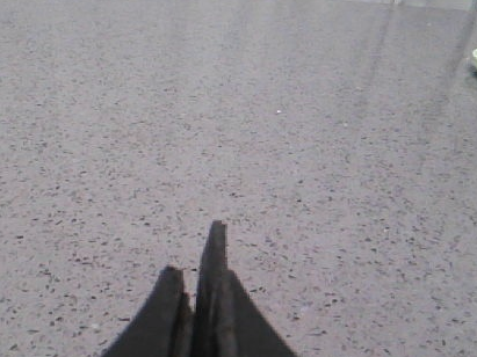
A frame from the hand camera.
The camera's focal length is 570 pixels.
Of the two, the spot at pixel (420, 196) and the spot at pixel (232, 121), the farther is the spot at pixel (232, 121).
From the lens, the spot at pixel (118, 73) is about 0.423 m away.
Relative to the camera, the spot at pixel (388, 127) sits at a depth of 0.377 m.
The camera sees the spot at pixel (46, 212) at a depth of 0.253 m.
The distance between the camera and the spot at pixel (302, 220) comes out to 0.269 m.
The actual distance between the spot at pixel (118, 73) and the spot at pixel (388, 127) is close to 0.197 m.
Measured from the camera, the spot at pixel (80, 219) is 0.251 m away.
